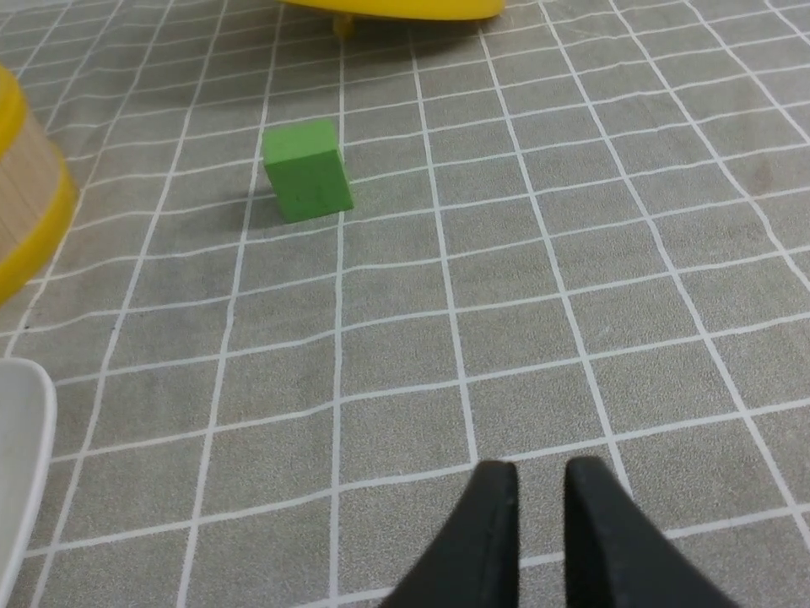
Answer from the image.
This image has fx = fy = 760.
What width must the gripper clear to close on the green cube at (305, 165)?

3.6 cm.

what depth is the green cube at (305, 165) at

37.8 cm.

